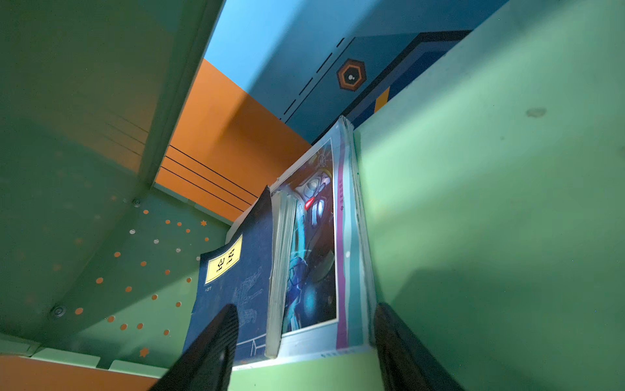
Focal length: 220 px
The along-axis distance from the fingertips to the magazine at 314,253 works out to 6 centimeters.
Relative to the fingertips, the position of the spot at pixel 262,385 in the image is lower.
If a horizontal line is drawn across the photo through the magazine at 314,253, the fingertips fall below it.
